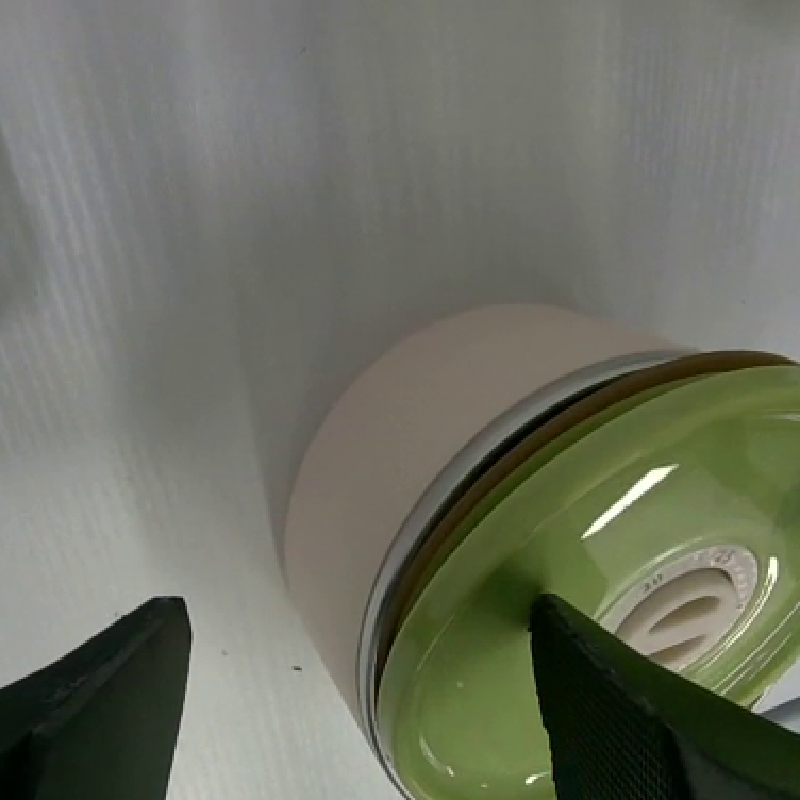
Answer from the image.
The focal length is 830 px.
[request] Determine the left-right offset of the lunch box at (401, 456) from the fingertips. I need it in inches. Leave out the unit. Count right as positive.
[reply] +0.4
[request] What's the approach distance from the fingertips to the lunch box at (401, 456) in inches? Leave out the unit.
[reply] 1.1
